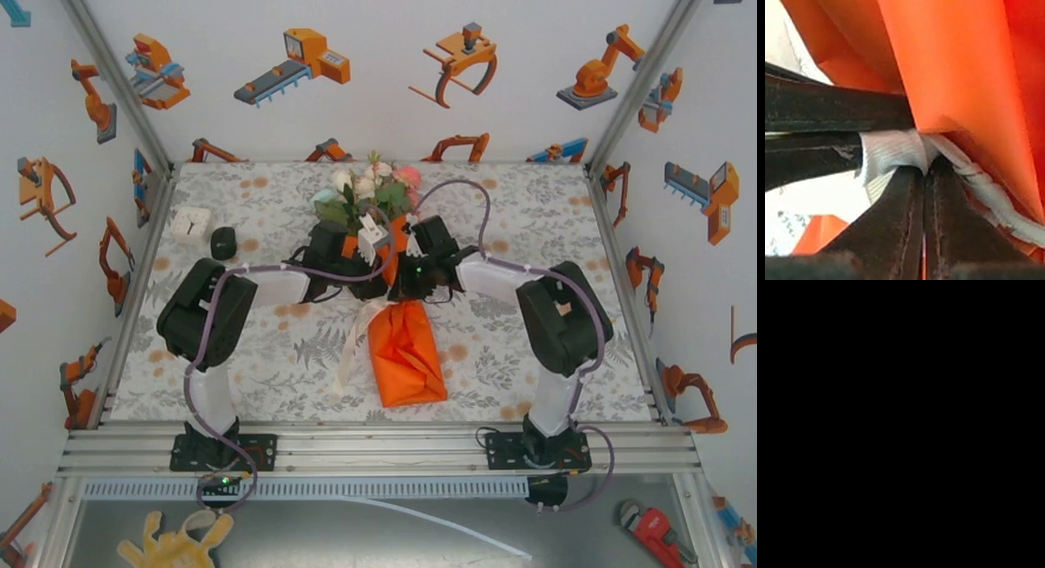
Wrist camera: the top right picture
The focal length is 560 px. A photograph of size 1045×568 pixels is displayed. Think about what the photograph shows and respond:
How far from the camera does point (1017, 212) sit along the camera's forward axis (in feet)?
0.403

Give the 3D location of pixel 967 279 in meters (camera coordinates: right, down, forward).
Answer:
(0.004, 0.009, 0.037)

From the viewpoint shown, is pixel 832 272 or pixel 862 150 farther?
pixel 862 150

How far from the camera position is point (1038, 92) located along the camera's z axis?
126 mm

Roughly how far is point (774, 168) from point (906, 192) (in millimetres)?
26

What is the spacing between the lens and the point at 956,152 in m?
0.119

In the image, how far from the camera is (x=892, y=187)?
0.119 metres

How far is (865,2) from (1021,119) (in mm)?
44

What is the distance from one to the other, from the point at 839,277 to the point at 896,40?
0.076 metres

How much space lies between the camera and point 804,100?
10.9 cm

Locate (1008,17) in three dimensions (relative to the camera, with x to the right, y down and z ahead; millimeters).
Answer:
(24, -28, 126)

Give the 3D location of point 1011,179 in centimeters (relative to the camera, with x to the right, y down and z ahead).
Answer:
(2.2, 0.8, 11.7)

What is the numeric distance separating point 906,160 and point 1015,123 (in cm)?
2.6

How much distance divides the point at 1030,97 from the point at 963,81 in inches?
1.05

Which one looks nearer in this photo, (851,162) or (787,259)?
(787,259)

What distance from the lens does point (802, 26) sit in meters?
0.135

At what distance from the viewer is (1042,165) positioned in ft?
0.418

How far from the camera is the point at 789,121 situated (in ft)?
0.351

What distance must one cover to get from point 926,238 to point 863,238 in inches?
0.41

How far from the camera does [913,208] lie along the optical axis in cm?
10.6

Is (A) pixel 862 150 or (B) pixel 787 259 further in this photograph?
(A) pixel 862 150
